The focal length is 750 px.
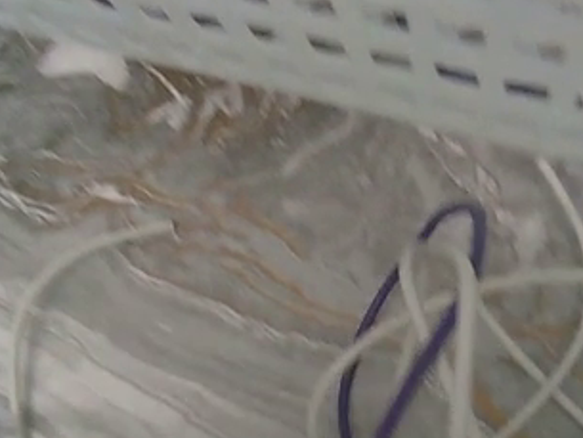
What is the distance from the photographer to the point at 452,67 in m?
0.117

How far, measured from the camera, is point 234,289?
5.67 inches

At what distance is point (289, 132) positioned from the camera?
15.8 cm

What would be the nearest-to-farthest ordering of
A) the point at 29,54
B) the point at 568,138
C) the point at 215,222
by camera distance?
the point at 568,138 → the point at 215,222 → the point at 29,54

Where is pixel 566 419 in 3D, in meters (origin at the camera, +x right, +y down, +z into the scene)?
(0.047, 0.035, 0.127)

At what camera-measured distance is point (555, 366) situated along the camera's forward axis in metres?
0.131

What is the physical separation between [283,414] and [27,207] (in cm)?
7.1

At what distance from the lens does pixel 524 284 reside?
0.139 m

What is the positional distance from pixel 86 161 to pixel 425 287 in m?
0.076

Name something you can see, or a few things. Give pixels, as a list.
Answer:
- whitish strand (457, 431)

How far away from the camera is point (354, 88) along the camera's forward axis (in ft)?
0.449

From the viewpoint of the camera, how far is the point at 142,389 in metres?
0.137

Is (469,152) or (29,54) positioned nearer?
(469,152)

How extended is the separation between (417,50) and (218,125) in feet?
0.191

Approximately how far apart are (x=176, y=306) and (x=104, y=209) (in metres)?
0.028

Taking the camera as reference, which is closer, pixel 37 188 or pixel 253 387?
pixel 253 387

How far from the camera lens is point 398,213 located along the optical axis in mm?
147

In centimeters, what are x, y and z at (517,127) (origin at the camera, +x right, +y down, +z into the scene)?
(3.8, -1.5, 13.2)
